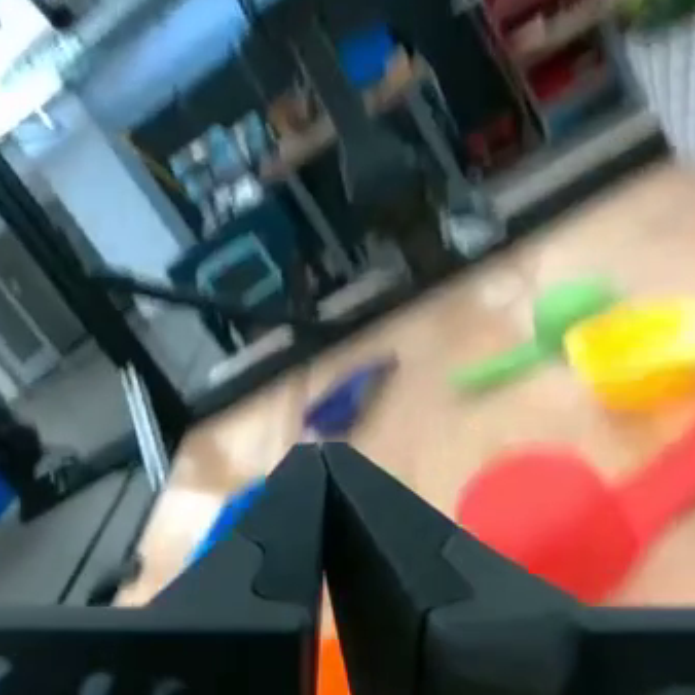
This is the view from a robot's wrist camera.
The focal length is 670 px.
**Along the approach vector, what's the offset from the TCP to the small green plastic measuring cup at (x=570, y=301)? Answer in cm. A rough figure will do.**
35 centimetres

**If the gripper were to line up with the small green plastic measuring cup at (x=570, y=301), would it shift left or right?**
right

